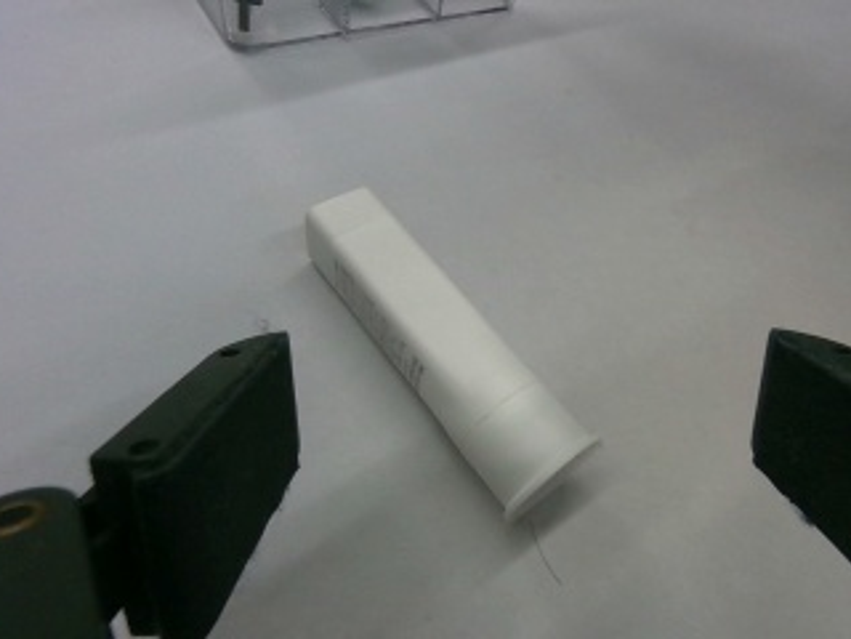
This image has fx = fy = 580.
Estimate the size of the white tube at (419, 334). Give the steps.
Real size ≈ 8.6 cm
Edge pixels: (309, 215), (556, 483)
Size in the image = √((556 − 309)² + (483 − 215)²) = 364 px
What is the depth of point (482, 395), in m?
0.122
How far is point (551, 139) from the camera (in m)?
0.210
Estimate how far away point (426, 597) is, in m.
0.117
